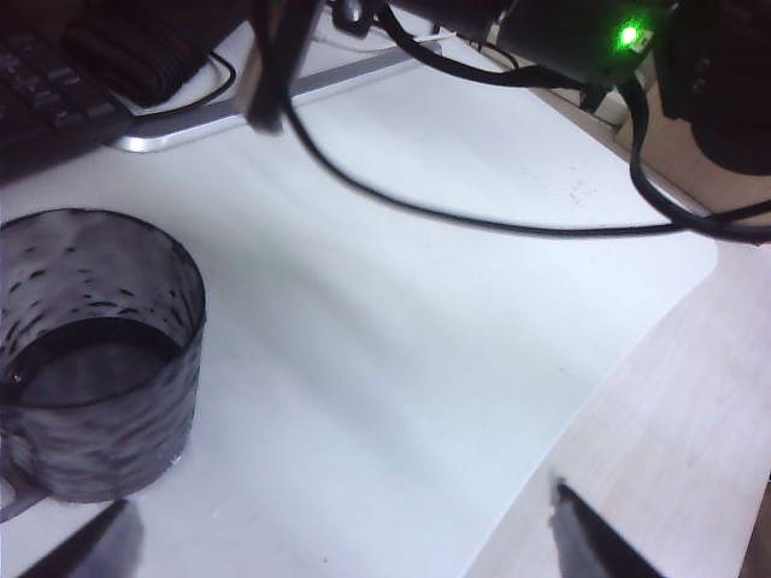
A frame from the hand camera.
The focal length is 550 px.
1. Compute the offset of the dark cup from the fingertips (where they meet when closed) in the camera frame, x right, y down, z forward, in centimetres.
(-12.0, -3.3, 14.7)
